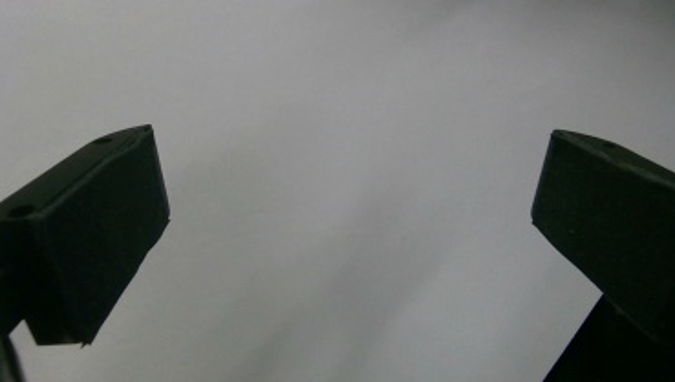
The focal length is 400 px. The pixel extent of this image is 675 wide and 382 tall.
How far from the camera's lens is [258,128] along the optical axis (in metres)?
0.209

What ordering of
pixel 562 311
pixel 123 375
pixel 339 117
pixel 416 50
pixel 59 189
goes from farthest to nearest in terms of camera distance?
pixel 416 50 → pixel 339 117 → pixel 562 311 → pixel 123 375 → pixel 59 189

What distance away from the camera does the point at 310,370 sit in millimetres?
151

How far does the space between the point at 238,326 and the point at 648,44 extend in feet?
1.000

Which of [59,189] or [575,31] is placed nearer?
[59,189]

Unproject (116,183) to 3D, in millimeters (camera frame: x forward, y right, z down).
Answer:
(73, -42, -1)

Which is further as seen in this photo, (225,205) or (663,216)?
(225,205)

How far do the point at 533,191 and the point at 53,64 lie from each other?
277mm

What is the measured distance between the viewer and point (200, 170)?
7.62 inches

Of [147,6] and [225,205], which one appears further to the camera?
[147,6]

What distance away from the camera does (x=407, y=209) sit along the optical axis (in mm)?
190

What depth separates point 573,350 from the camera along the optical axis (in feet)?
0.534

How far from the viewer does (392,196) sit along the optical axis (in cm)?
19.3

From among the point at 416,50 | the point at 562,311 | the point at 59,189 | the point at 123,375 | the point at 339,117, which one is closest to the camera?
the point at 59,189

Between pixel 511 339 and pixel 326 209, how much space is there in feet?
0.309

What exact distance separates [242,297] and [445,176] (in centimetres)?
11.3

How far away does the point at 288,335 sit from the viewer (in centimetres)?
15.7

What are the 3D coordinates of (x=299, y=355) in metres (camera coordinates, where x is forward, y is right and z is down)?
(0.154, -0.015, 0.063)

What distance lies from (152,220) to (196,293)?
88 mm

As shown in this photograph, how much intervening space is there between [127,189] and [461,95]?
0.199m

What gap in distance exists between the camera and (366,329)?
16.0cm

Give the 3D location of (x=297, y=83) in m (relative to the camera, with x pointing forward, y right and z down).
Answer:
(0.228, -0.024, -0.063)

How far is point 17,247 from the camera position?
56mm
